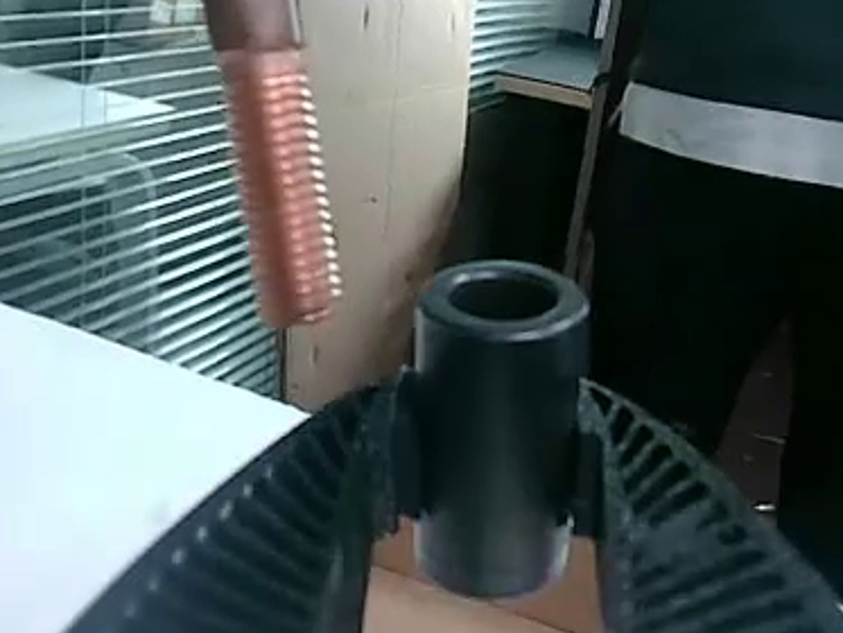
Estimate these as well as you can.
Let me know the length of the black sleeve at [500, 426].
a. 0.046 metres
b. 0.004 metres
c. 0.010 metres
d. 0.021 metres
a
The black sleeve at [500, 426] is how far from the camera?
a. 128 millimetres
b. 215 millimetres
a
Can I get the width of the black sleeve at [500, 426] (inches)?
0.8 inches
